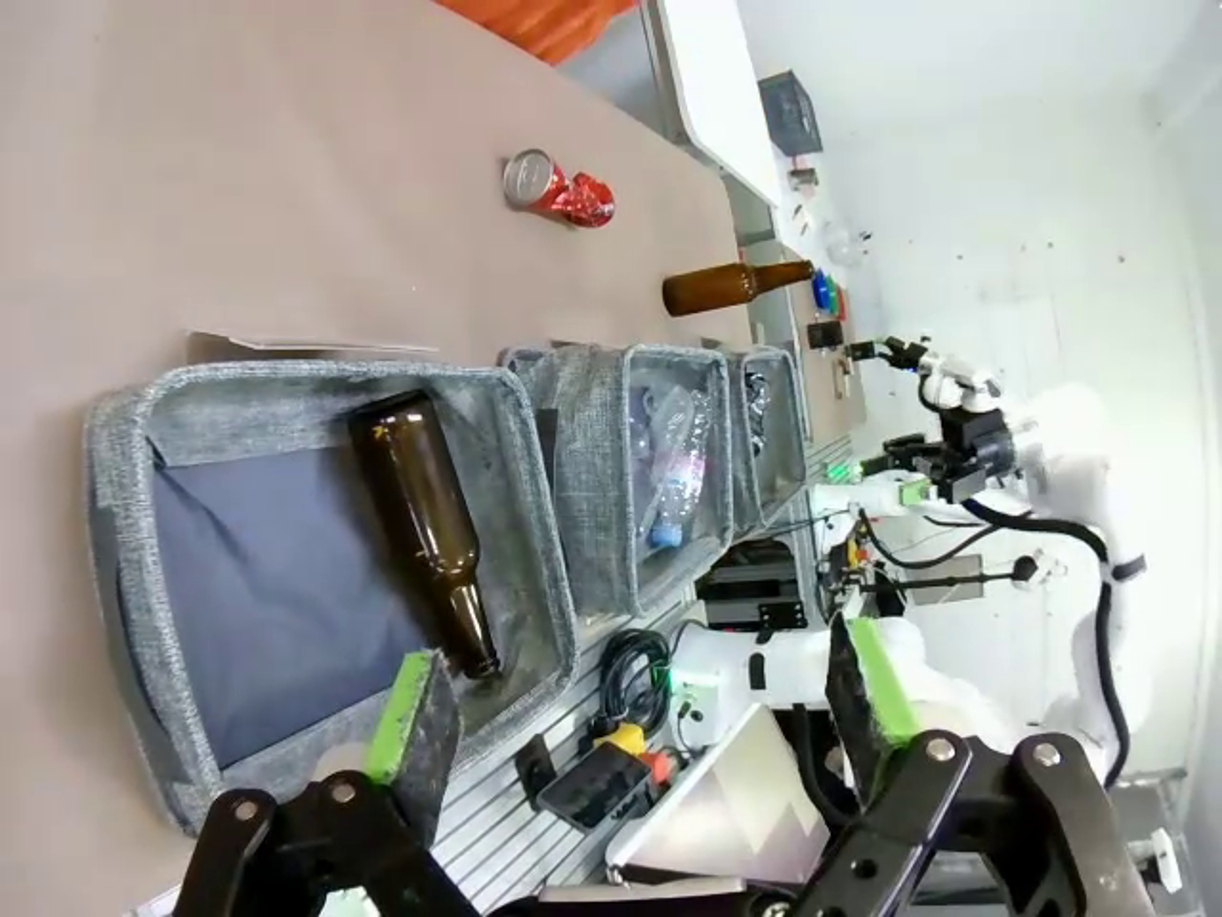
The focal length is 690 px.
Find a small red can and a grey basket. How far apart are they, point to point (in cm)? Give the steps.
Small red can: at (537, 186), depth ≈ 57.0 cm
Grey basket: at (575, 383), depth ≈ 52.5 cm
Difference across the image ≈ 18.6 cm
Depth difference = 57.0 − 52.5 = 4.5 cm
Distance = √(difference across the image² + depth difference²) = √(18.6² + 4.5²) = 19.1 cm
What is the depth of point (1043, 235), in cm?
278.8
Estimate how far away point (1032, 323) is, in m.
2.928
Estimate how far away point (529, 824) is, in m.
0.753
